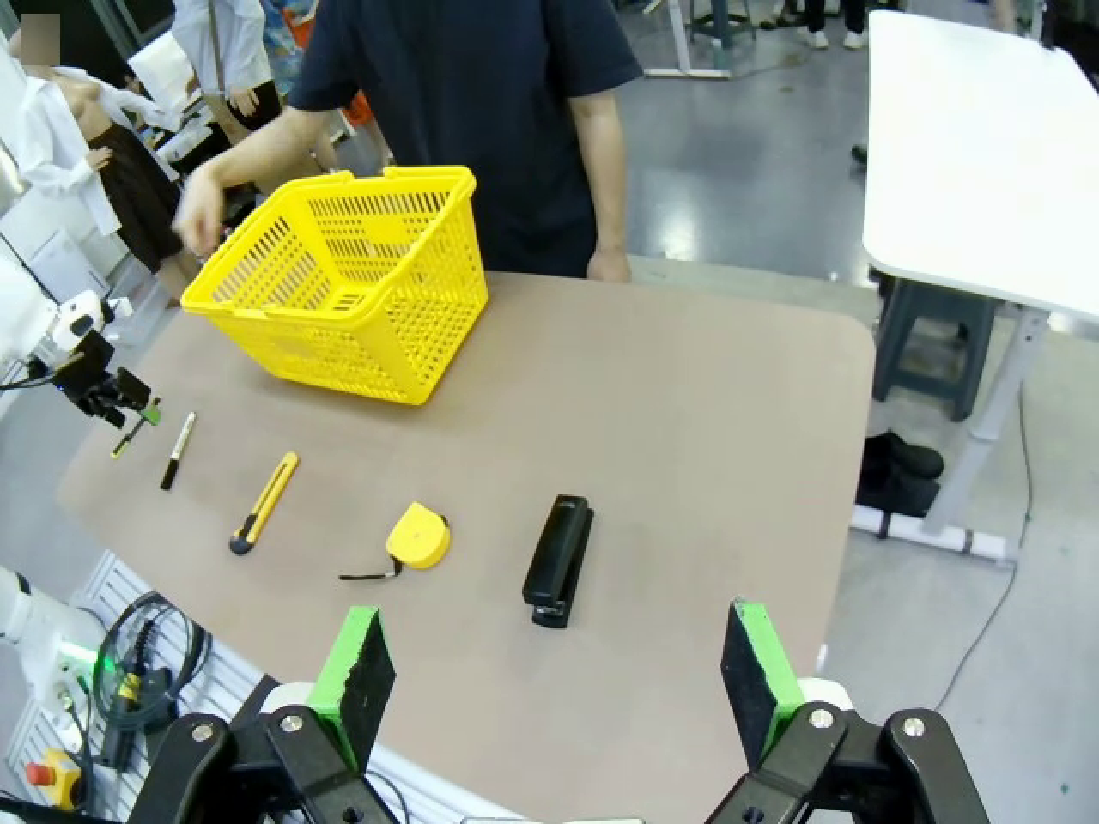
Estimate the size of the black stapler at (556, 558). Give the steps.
Real size ≈ 11.7 cm
Opposite edges: (541, 624), (571, 497)
Size in the image = sqrt((571 - 541)^2 + (624 - 497)^2) = 130 px
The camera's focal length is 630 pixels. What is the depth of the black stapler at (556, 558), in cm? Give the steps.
Distance from the camera = focal length * real size / size in the image = 630 * 11.7 / 130 = 56.7 cm
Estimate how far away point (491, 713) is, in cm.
50.3
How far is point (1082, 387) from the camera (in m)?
1.413
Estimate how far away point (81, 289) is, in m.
3.164
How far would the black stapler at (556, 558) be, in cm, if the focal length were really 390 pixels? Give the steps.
Distance from the camera = focal length * real size / size in the image = 390 * 11.7 / 130 = 35.1 cm
